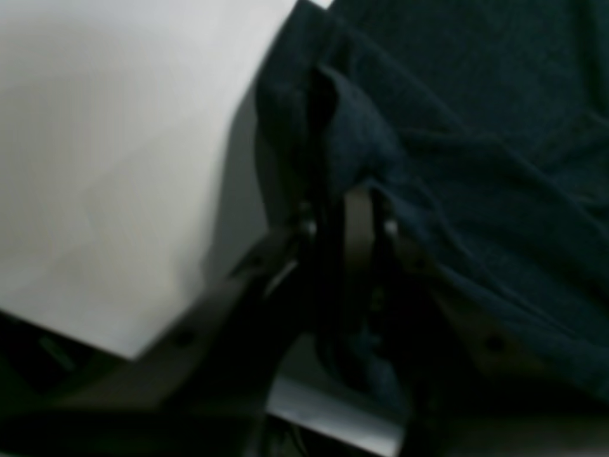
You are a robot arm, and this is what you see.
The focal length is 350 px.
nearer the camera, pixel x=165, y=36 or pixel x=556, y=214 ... Pixel x=165, y=36.
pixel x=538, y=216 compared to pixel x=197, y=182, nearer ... Pixel x=197, y=182.
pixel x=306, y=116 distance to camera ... 12.6 cm.
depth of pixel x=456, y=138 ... 15.8 cm.
